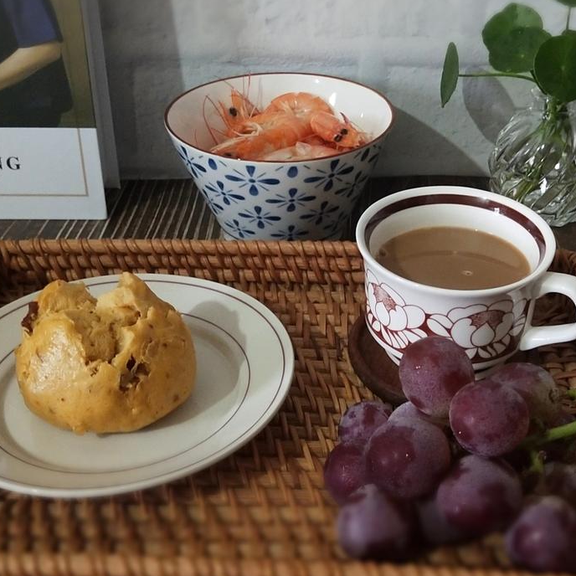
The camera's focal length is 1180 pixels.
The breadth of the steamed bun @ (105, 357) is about 7.3 centimetres.
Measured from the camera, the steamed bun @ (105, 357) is 48.5 centimetres away.
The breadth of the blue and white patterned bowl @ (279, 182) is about 10.4 centimetres.
